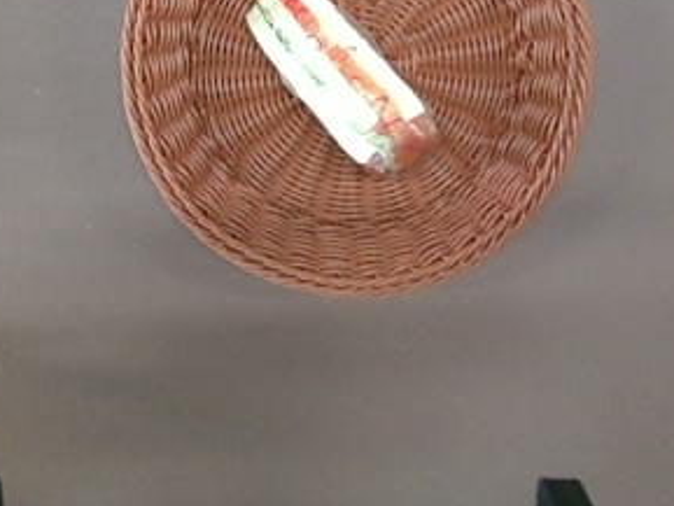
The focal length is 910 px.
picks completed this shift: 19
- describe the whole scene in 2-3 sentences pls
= A round brown wicker basket sits on a plain grey surface, cut off by the top of the frame. Inside it is a single long package in a white wrapper with red, orange and green print. Small dark parts, probably the gripper's, show at the bottom edge.
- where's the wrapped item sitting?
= It's inside the round woven basket.
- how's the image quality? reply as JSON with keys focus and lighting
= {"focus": "slightly soft", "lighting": "dim, fairly even with soft shadows"}
- If I'm looking through this camera, how far away is the sandwich located at (339, 71) (mm)? Digits only.
= 516
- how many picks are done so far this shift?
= 19 picks are done so far this shift.
